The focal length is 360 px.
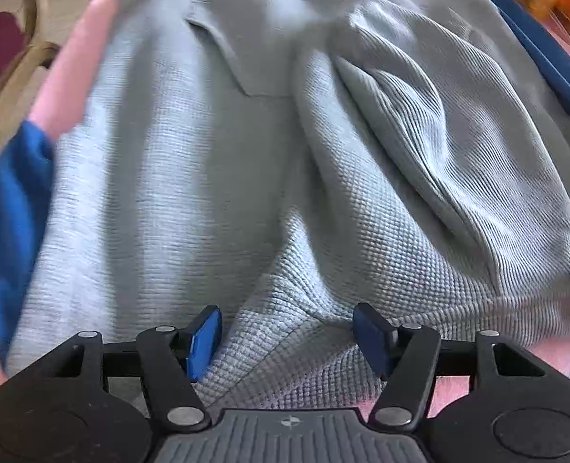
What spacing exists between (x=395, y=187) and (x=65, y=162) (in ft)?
0.612

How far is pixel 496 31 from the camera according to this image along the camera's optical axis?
0.295 meters

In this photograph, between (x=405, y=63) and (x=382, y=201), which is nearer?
(x=382, y=201)

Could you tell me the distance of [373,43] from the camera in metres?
0.213

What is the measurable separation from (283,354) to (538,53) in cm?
39.1

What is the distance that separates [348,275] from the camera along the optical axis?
0.166m

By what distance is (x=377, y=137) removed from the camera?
199 mm

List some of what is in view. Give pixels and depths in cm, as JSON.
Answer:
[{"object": "light grey-blue waffle-knit garment", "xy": [202, 140], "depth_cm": 20.8}, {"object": "blue cloth", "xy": [6, 197], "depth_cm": 16.5}]

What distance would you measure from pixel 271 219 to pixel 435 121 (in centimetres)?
12.2

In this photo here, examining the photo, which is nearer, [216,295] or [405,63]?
[216,295]

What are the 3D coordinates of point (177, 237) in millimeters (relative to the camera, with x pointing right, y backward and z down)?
(-56, -178, 3)

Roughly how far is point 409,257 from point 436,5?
1.050 feet

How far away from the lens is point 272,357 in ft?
0.444

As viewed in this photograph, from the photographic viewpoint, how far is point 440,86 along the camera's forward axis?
0.229 metres

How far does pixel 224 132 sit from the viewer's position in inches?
8.29

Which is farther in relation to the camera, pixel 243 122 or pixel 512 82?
pixel 512 82

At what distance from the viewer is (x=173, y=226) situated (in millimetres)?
181

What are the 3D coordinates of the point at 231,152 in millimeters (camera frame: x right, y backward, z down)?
(-32, -203, -46)
